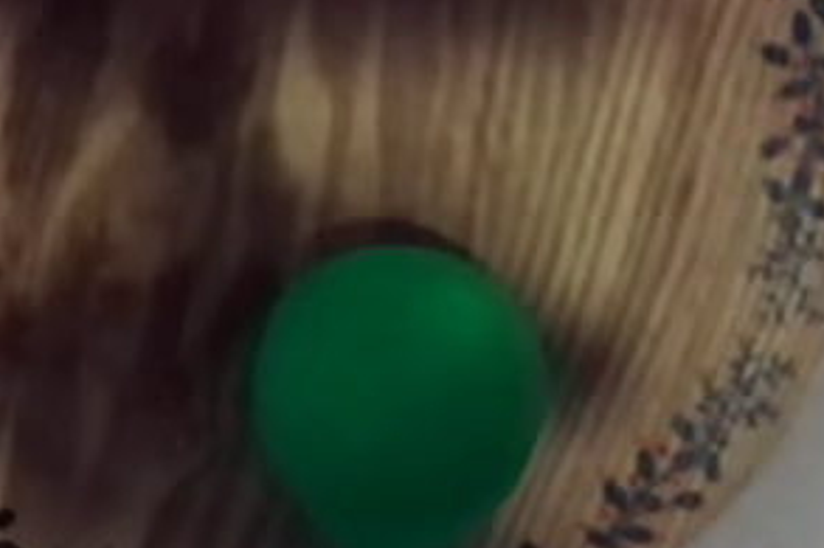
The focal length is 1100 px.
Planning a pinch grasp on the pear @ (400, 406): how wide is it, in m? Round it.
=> 0.06 meters.
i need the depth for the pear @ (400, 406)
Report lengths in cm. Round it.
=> 23 centimeters.
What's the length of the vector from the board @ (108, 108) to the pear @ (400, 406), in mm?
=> 106 millimeters.
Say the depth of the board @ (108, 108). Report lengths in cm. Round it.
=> 25 centimeters.
